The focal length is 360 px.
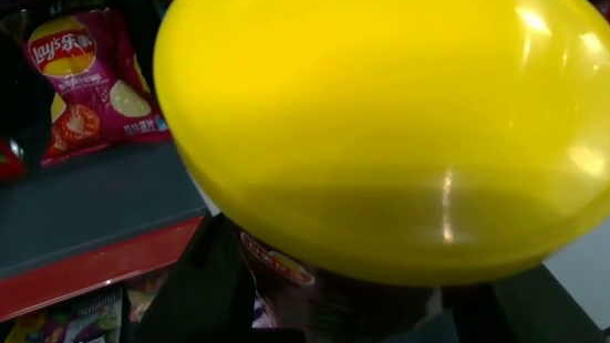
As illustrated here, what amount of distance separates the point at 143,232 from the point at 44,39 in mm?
273

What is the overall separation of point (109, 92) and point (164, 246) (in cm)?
21.5

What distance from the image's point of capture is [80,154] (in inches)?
19.41

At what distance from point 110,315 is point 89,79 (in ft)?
1.67

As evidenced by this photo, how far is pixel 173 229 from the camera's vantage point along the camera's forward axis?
38.0cm

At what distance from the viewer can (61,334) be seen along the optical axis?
720mm

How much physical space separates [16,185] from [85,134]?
0.10 metres

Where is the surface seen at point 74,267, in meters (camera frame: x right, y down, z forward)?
(-0.227, 0.095, 0.367)

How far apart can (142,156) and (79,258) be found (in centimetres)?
15.4

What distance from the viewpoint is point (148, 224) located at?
386 mm

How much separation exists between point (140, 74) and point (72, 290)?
28.7 cm

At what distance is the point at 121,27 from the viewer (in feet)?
1.63

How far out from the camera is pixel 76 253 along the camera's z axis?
0.37m

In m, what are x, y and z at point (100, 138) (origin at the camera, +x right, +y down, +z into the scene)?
(-0.260, -0.042, 0.474)

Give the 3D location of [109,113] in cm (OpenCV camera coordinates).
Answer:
(-24.1, -7.2, 46.0)

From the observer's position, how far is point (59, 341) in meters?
0.71

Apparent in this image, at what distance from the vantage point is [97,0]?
0.47 meters

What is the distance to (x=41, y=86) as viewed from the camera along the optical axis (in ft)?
1.70
